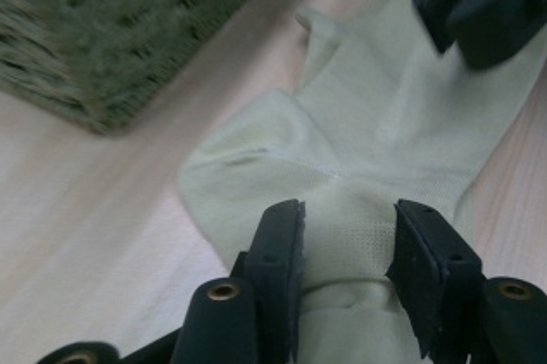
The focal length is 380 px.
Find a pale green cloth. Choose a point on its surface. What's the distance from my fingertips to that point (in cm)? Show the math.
Where the fingertips would meet: pixel (344, 231), depth ≈ 11.4 cm
Pale green cloth: pixel (383, 133), depth ≈ 15.1 cm
Ahead = object depth − fingertip depth = 15.1 − 11.4 = 3.7 cm
Right of the fingertips ≈ 1.9 cm
Down from the fingertips ≈ -3.7 cm
Straight-line distance = √(ahead² + right² + down²) = √(3.7² + 1.9² + (-3.7)²) = 5.6 cm
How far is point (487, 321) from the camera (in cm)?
6.5
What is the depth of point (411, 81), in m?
0.170
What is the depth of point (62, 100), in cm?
12.9
